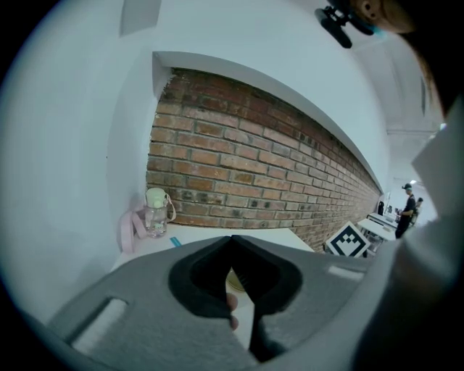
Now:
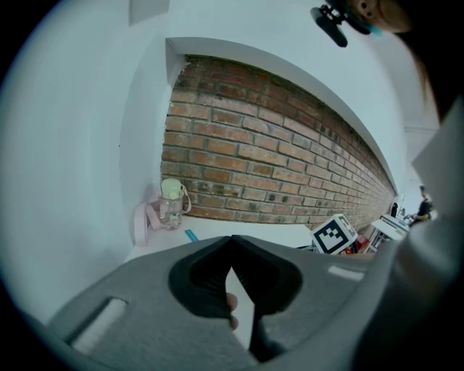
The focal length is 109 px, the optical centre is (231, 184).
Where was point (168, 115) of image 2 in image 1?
[153, 126]
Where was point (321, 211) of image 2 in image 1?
[304, 214]
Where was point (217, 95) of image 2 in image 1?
[200, 107]
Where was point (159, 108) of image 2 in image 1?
[145, 118]
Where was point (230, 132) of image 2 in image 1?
[212, 142]
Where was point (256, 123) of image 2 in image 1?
[236, 134]
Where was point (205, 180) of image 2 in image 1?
[189, 189]
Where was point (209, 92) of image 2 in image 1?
[192, 104]
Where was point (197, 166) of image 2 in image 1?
[181, 175]
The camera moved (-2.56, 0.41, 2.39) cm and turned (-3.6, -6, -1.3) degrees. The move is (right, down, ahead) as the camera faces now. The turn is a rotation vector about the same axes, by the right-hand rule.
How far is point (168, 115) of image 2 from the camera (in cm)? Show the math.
Same point in image 1: (153, 126)
Lens distortion: too large to triangulate
Depth by eye ~ 35.1 cm
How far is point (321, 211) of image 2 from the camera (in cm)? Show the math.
Same point in image 1: (304, 214)
Lens distortion: too large to triangulate
Depth by eye ~ 60.5 cm
